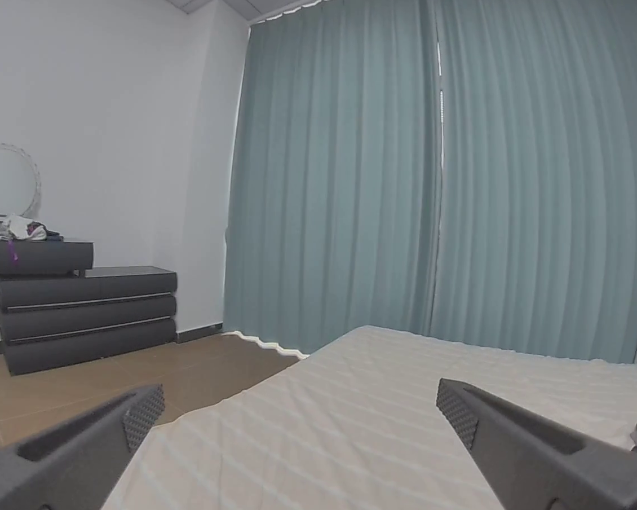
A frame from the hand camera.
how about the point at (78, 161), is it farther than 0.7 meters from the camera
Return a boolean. true
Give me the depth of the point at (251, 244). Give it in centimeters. It's roughly 227.1 centimeters from the lens.
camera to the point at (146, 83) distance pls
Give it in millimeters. 1855 millimeters from the camera.
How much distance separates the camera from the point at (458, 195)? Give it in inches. Its depth is about 62.5 inches.
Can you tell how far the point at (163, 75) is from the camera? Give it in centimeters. 197.0 centimeters, roughly.
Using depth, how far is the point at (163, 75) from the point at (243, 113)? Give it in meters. Just about 0.757 meters.
